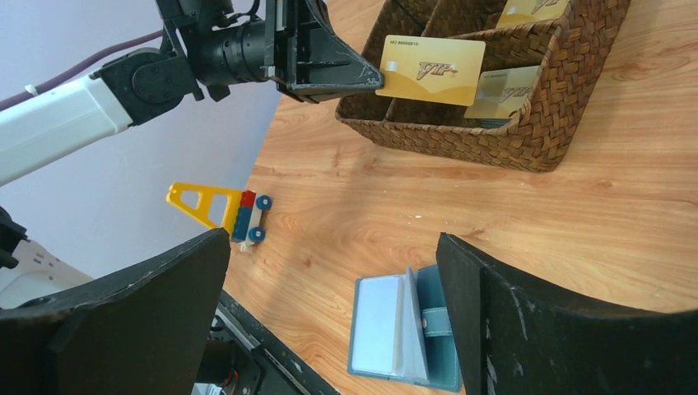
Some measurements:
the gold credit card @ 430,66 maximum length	3.3 in.
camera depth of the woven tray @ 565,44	10.3 in.
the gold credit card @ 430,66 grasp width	2.1 in.
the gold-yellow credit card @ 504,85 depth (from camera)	13.3 in.
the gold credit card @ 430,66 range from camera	12.0 in.
